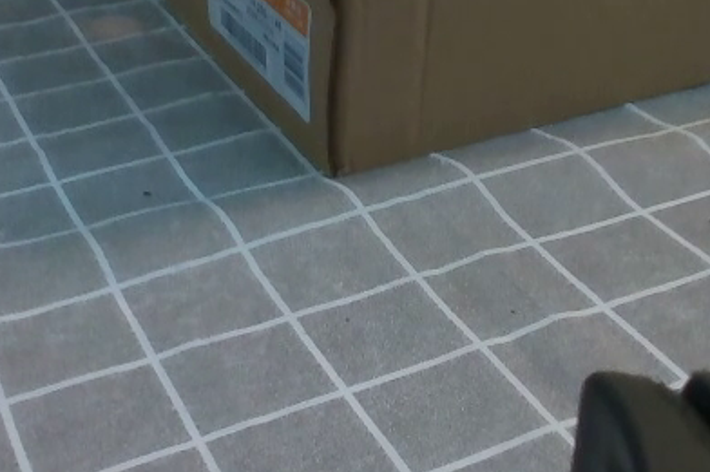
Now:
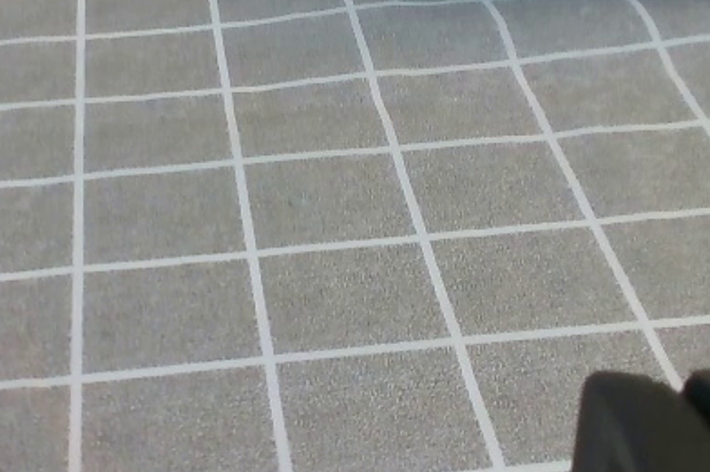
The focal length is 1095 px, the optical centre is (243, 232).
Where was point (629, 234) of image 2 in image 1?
[232, 446]
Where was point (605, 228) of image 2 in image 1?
[210, 445]
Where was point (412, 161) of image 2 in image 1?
[20, 414]
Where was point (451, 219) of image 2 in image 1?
[63, 469]
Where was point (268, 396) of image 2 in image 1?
out of view
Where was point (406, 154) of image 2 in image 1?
[14, 407]
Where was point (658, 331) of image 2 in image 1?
out of view
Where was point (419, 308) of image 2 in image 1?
out of view
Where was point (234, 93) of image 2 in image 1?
out of view
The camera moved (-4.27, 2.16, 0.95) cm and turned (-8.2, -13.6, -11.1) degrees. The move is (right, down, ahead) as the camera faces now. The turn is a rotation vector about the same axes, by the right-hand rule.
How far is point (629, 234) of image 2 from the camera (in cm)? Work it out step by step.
Match in image 1: (232, 446)
Lens distortion: small
Without the rotation = (232, 446) rotated by (8.2, 13.6, 11.1) degrees = (466, 309)
Parallax in x = 466 - 629 = -163 px
Pixels from centre = 466 - 243 = 223 px
Depth = (focal length * move right - pixels from centre * move ahead) / parallax = (1095 * (-4.27) - 223 * 0.95) / (-163) = (-4675.65 - 211.85) / (-163) = -4887.5 / (-163) = 30.0 cm
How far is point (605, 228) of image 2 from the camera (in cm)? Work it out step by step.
Match in image 1: (210, 445)
Lens distortion: small
Without the rotation = (210, 445) rotated by (8.2, 13.6, 11.1) degrees = (445, 303)
Parallax in x = 445 - 605 = -160 px
Pixels from centre = 445 - 243 = 202 px
Depth = (focal length * move right - pixels from centre * move ahead) / parallax = (1095 * (-4.27) - 202 * 0.95) / (-160) = (-4675.65 - 191.9) / (-160) = -4867.55 / (-160) = 30.4 cm
